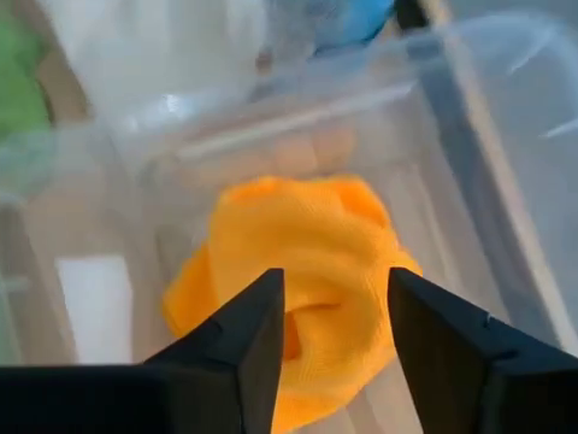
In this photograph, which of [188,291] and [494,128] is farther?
[494,128]

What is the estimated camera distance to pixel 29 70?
306 mm

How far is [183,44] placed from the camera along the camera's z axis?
0.927 ft

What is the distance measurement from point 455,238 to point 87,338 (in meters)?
0.292

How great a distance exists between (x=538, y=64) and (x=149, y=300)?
37.0cm

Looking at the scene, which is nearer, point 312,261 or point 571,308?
point 312,261

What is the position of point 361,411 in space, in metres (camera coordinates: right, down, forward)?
(0.056, 0.148, 0.293)

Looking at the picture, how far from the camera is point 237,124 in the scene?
12.07 inches

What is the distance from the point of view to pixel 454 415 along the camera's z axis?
6.9 centimetres

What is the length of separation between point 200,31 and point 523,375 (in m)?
0.287

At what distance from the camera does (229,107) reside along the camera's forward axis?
285mm

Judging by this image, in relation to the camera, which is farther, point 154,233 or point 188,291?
point 154,233

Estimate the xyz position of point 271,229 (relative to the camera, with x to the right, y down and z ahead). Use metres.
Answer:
(-0.009, 0.006, 0.200)

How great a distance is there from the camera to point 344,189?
215 mm

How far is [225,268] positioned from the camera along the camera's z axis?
0.206 metres

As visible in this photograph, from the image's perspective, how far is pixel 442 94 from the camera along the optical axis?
315mm

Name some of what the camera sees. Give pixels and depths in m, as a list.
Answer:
- orange towel (304, 271): 0.201 m

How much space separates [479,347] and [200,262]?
0.565 feet
